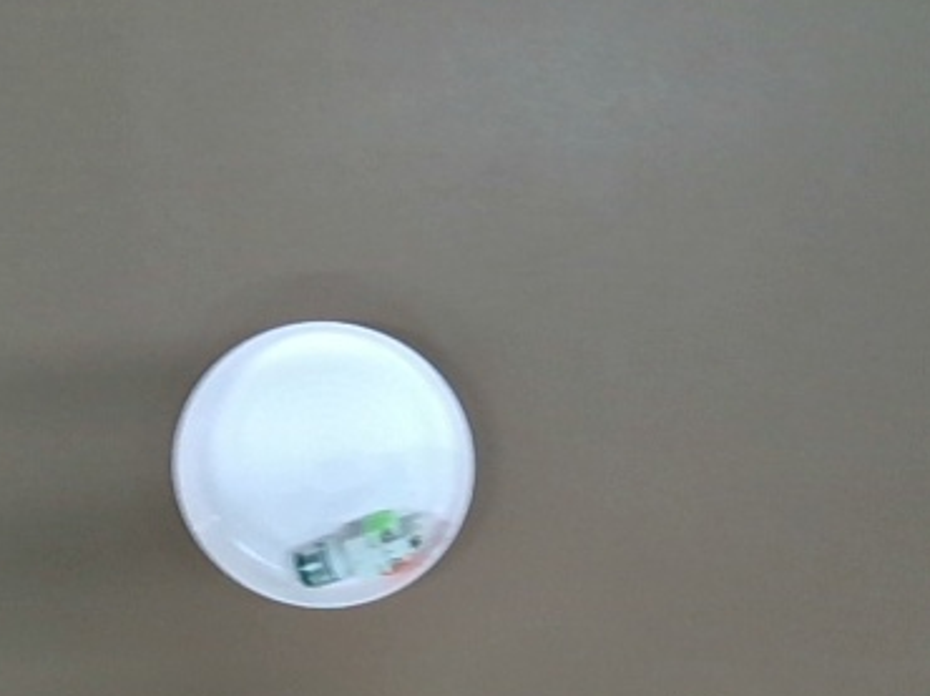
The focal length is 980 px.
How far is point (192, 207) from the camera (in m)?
0.59
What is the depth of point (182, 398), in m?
0.61
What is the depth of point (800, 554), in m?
0.66
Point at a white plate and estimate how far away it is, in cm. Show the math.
Location: (322, 430)
Opposite edges: (172, 464), (473, 464)
Size in pixels = 473 − 172 = 301 px
Actual size ≈ 18.8 cm
Depth = focal length × actual size / size in pixels = 980 × 18.8 / 301 = 61.2 cm
